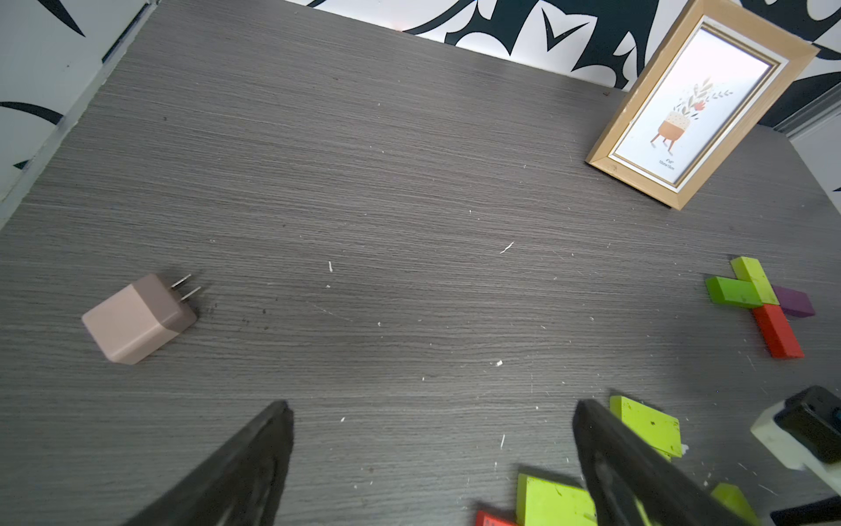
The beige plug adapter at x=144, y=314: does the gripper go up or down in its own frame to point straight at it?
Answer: down
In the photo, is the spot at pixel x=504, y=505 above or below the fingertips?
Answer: below
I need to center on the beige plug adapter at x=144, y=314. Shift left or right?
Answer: left
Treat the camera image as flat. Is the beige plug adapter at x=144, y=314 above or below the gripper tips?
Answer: above
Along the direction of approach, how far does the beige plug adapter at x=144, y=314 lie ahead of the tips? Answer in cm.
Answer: 9.8 cm
